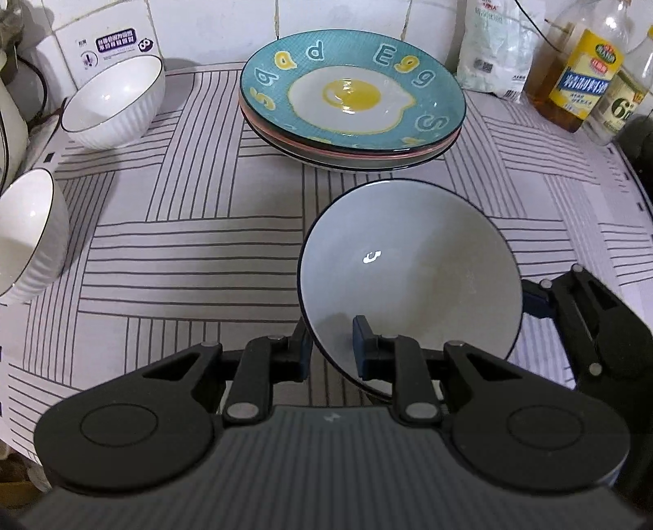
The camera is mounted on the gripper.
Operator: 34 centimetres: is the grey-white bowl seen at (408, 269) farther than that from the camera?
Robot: nope
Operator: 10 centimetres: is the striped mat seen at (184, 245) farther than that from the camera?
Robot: yep
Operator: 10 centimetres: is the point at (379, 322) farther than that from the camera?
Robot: yep
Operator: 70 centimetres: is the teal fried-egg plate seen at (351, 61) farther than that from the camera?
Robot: nope
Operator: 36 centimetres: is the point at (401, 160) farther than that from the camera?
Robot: nope
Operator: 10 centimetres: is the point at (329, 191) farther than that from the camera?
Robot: yep
